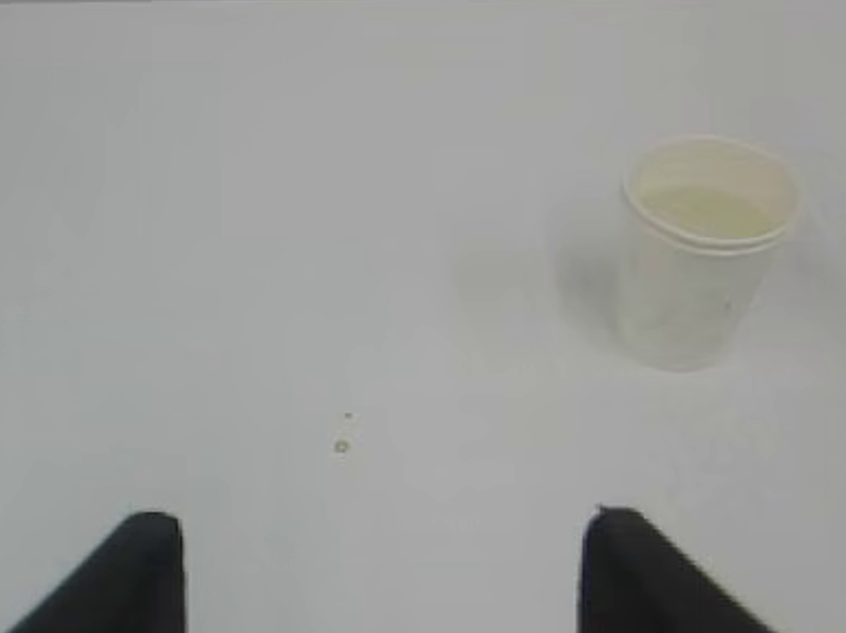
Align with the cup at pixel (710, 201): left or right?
right
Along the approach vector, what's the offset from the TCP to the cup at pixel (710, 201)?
approximately 381 mm
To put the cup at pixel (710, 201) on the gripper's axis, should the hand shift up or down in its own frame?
down
